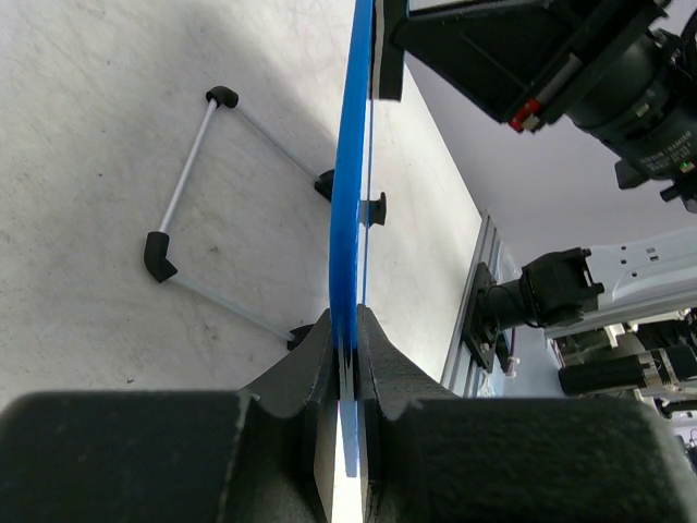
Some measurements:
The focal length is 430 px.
- From where the camera sits, does point 339,52 lie nearer than point 125,124? Answer yes or no.
- no
- between point 100,378 and point 206,289 which is further from camera
- Farther: point 206,289
- Estimate the camera's range to point 240,196.
- It's 281 mm away.
- quick check: point 40,222 or point 347,356 closer to cam?
- Point 347,356.
- I'd like to know the distance between point 40,222 and point 347,356.
- That's roughly 150 mm.
